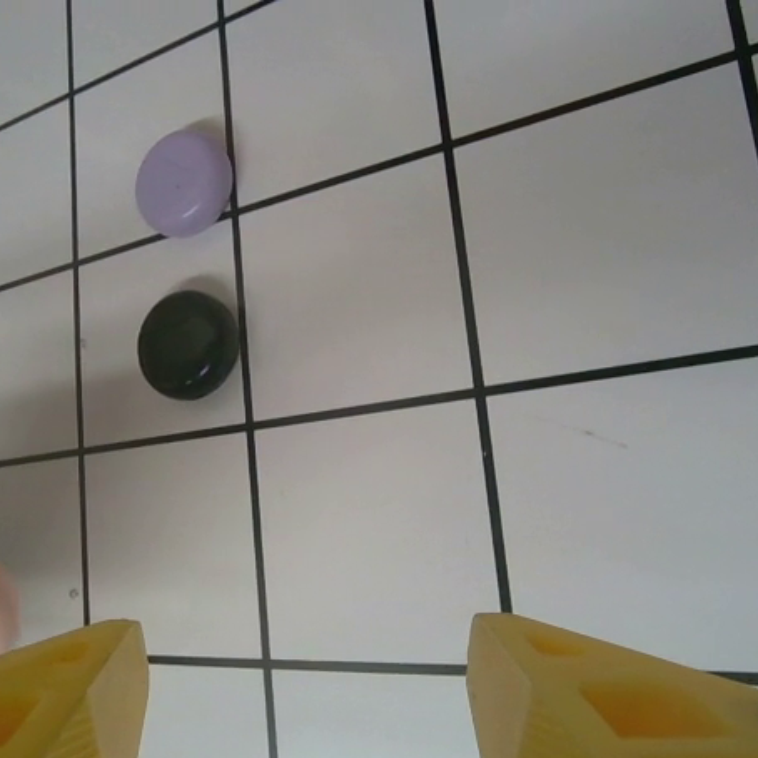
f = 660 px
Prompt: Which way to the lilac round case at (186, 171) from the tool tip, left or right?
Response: Left

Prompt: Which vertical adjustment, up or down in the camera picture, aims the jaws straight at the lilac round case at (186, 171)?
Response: Up

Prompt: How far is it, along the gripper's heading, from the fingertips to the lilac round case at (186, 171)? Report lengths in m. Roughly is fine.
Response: 0.24 m

